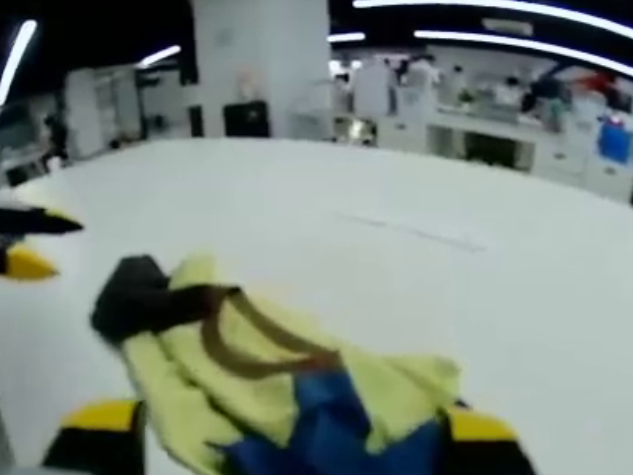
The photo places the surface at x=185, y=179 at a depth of 869 millimetres.
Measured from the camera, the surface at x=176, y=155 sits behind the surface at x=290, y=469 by 1096 millimetres.
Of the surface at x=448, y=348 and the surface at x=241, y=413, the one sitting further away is the surface at x=448, y=348.
